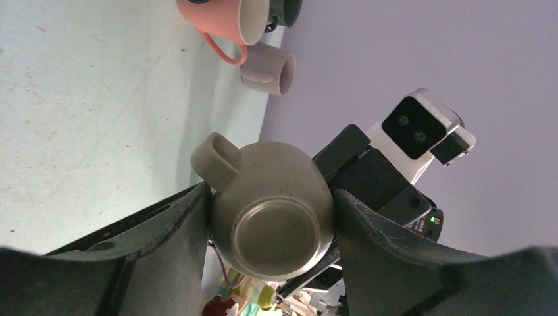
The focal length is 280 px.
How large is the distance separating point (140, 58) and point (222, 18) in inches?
4.47

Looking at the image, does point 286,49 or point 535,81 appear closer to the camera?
point 535,81

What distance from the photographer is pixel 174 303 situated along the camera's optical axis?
85 mm

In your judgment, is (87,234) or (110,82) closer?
(110,82)

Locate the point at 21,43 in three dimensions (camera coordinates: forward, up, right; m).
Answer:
(0.237, 0.097, -0.219)

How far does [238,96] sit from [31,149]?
396 millimetres

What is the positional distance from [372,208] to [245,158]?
0.372 feet

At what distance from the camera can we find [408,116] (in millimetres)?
220

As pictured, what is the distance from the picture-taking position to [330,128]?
0.775 metres

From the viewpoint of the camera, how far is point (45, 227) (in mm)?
310

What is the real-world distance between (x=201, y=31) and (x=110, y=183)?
0.804 feet

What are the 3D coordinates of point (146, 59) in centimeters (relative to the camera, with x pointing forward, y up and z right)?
(36.0, 12.7, -17.2)

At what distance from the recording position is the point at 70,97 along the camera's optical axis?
11.34 inches

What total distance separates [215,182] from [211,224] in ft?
0.062

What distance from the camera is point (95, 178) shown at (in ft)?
1.147

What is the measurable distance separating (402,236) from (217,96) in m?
0.503

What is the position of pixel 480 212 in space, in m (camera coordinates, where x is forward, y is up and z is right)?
(0.685, -0.132, 0.488)

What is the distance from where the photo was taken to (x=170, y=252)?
3.19 inches

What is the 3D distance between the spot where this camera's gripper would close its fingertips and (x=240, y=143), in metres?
0.568

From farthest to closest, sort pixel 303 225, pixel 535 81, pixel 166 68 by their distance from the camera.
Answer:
pixel 535 81 > pixel 166 68 > pixel 303 225

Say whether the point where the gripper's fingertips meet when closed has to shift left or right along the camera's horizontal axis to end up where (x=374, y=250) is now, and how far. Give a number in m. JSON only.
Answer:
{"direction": "right", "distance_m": 0.030}

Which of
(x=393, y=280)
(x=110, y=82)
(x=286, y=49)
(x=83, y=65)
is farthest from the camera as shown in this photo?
(x=286, y=49)

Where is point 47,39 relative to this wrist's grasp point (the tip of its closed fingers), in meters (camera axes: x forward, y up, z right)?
(0.103, 0.126, -0.209)

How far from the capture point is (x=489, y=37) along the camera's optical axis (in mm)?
607

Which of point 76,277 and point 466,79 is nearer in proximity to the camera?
point 76,277

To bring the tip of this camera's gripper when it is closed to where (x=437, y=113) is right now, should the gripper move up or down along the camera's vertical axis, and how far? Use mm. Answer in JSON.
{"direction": "up", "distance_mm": 51}

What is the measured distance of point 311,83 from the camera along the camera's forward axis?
76.7cm
